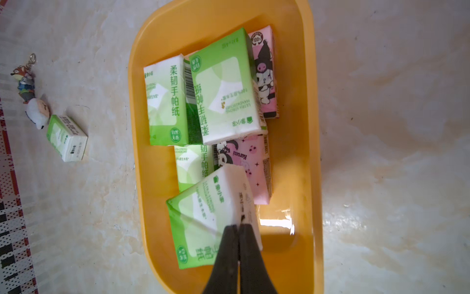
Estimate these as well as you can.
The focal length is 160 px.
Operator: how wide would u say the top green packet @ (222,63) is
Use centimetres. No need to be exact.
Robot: 5 centimetres
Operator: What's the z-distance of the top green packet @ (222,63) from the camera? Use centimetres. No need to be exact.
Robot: 13 centimetres
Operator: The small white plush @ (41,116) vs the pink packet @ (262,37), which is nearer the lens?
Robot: the pink packet
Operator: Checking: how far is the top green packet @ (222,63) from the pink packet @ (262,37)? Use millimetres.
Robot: 48 millimetres
